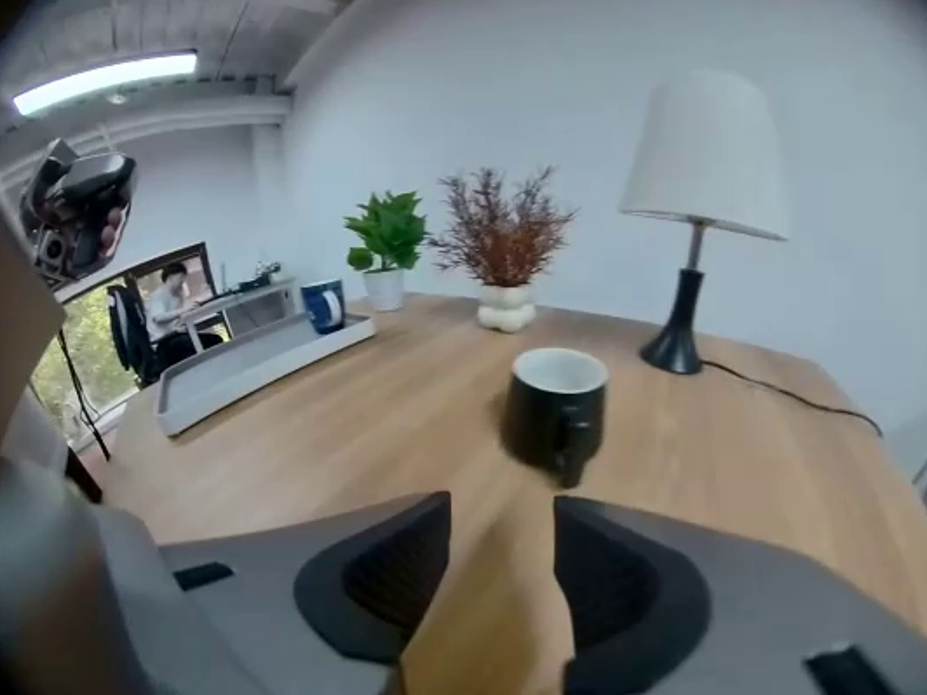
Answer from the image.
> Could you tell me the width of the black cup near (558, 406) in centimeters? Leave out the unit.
6.8
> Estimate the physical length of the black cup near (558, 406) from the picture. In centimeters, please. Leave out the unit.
9.8
